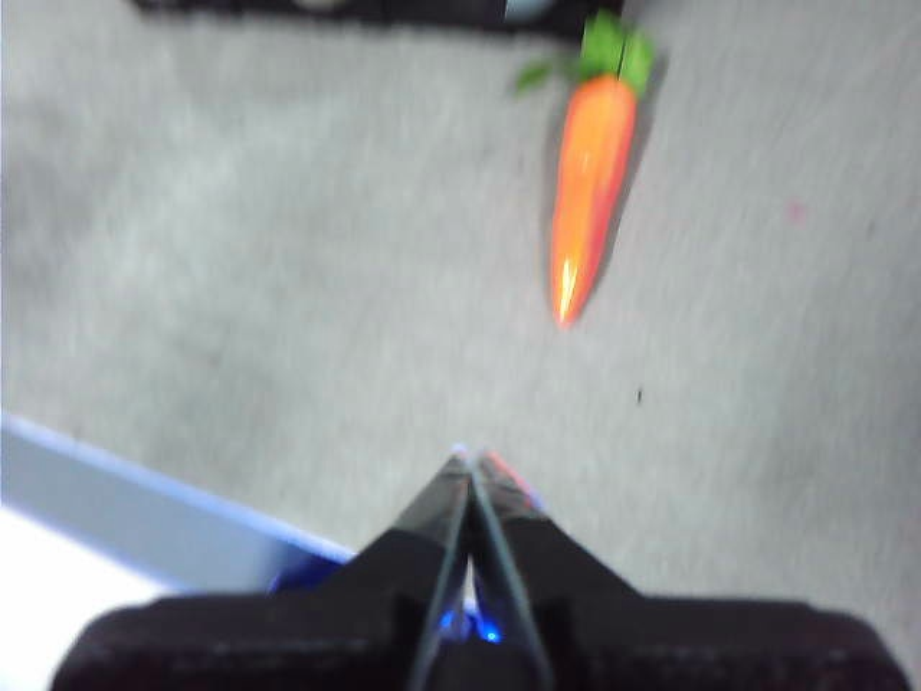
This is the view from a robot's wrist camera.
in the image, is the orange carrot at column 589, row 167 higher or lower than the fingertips Higher
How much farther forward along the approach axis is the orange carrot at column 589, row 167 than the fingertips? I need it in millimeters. Roughly 247 mm
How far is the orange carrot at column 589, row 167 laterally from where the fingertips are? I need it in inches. 2.5 in right
